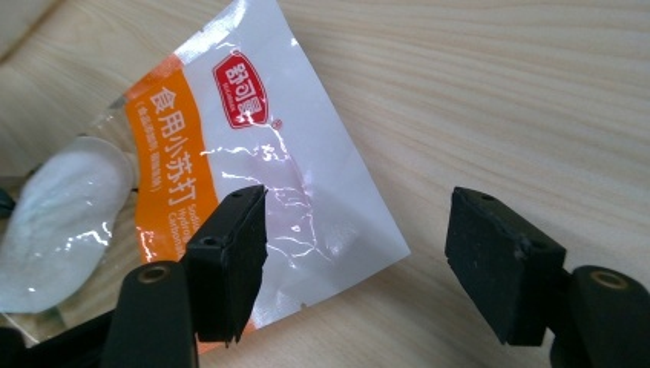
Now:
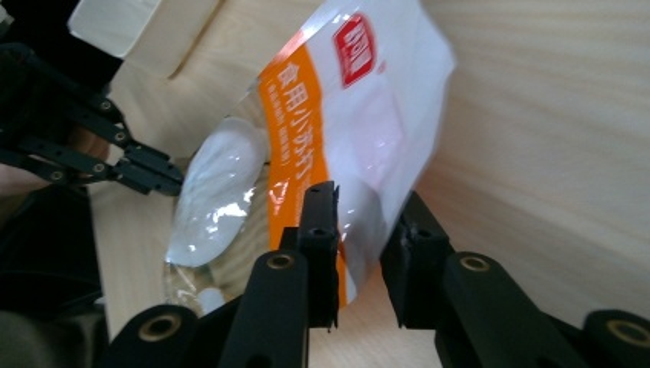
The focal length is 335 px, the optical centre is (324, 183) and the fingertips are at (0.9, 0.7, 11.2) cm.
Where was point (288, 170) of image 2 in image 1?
[159, 196]
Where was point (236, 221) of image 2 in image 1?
[95, 253]
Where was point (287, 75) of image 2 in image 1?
[161, 101]
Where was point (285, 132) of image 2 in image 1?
[158, 158]
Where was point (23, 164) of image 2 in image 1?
out of view
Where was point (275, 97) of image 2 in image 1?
[147, 121]
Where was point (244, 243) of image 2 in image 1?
[107, 278]
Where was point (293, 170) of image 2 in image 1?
[165, 197]
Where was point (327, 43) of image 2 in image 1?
[206, 74]
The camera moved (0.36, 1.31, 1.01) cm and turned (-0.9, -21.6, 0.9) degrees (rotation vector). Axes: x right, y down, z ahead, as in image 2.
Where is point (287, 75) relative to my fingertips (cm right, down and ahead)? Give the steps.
Match in image 1: (161, 101)
Lens distortion: small
Without the rotation = (161, 101) rotated by (0.9, 21.6, -0.9) degrees = (297, 105)
Disparity in y = 105 - 75 = 30 px
Pixels from centre = 105 - 183 = -78 px
Depth = (focal length * move down - pixels from centre * move ahead) / disparity = (335 * 1.31 - (-78) * 1.01) / 30 = (438.85 - (-78.78)) / 30 = 517.63 / 30 = 17.3 cm
Right of the camera = (x - centre x) * depth / focal length = (287 - 324) * 17.3 / 335 = -1.9 cm
Down from the camera = (y - centre y) * depth / focal length = (75 - 183) * 17.3 / 335 = -5.6 cm
Offset = (right, down, depth) - fingertips = (-1.9, -5.6, 17.3) - (0.9, 0.7, 11.2) = (-2.8, -6.3, 6.1) cm
Between the fingers? no
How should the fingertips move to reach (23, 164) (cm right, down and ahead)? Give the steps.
Match in image 1: out of view, so can't triangulate
Estimated depth: about 19.4 cm
Right of the camera: about -17.6 cm
Down from the camera: about -1.1 cm
Offset = (right, down, depth) - fingertips = (-17.6, -1.1, 19.4) - (0.9, 0.7, 11.2) = (-18.5, -1.8, 8.2) cm
Between the fingers? no
